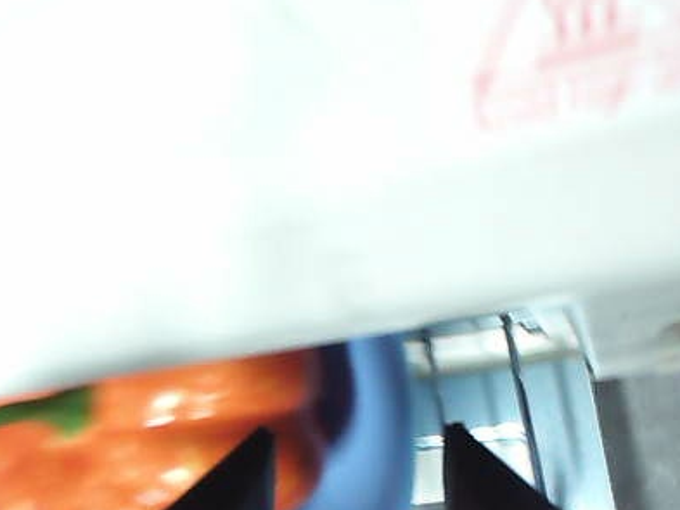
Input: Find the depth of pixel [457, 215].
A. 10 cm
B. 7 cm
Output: B
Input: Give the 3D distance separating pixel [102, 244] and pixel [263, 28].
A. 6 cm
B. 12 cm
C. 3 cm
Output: C
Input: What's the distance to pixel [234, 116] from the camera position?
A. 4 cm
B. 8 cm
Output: B
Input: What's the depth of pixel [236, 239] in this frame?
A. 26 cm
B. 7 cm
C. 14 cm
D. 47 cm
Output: B
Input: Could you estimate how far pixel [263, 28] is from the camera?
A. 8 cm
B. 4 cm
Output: A
